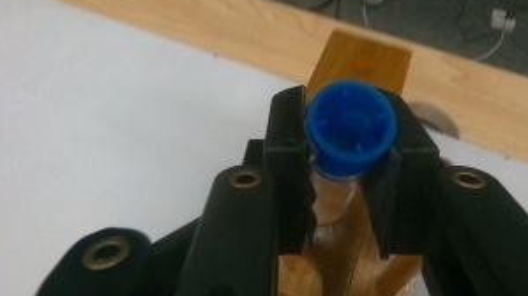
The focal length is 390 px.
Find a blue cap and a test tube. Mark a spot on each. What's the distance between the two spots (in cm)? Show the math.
Blue cap: pixel (352, 125), depth ≈ 8.6 cm
Test tube: pixel (332, 194), depth ≈ 8.5 cm
Offset in the image plane ≈ 1.6 cm
Depth offset = 8.6 - 8.5 = 0.1 cm
Total distance = sqrt(offset in the image plane^2 + depth offset^2) = sqrt(1.6^2 + 0.1^2) = 1.6 cm
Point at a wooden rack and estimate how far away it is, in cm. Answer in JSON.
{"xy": [362, 66], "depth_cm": 15.5}
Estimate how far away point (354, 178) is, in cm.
8.3
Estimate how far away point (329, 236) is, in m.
0.092
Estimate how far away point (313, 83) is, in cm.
14.9
